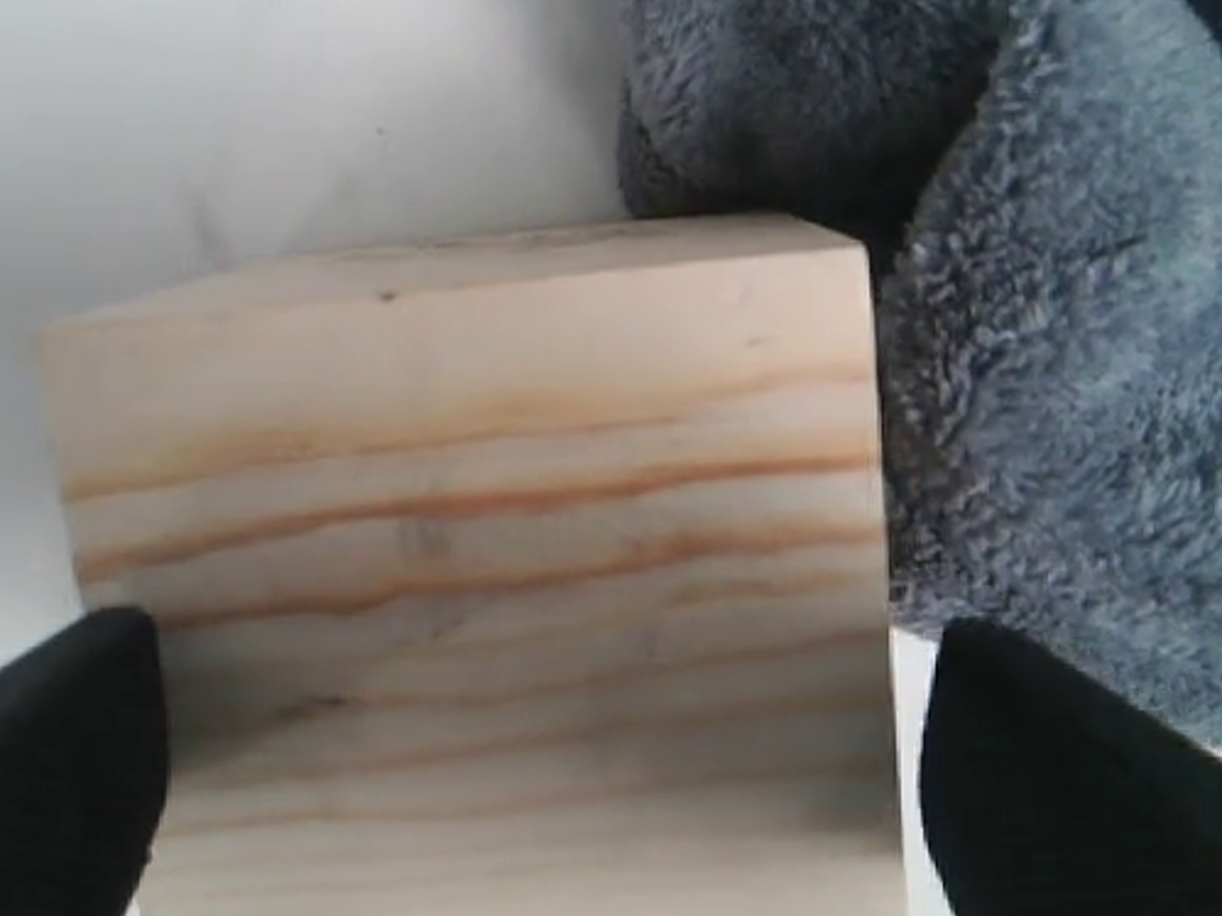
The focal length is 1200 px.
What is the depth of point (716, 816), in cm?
11.8
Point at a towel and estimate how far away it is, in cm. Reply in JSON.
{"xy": [1039, 94], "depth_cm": 11.2}
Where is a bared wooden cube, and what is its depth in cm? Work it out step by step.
Position in the image: (495, 530)
Endpoints: (165, 650), (884, 607)
Size in pixels = √((884 - 165)² + (650 - 607)²) = 720 px
True size ≈ 6.8 cm
Distance = focal length · true size / size in pixels = 1200 · 6.8 / 720 = 11.3 cm
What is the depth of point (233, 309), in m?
0.110
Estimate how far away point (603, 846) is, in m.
0.120
